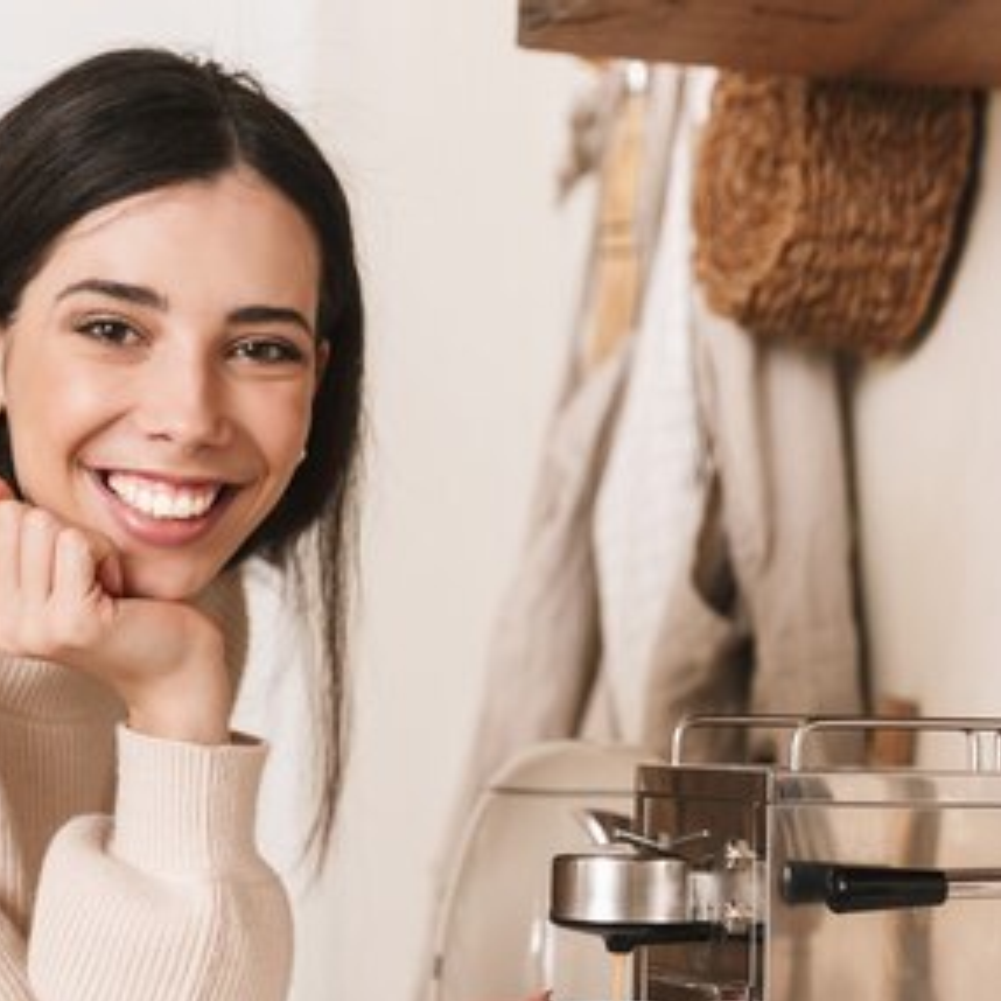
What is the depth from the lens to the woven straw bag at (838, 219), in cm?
184.2
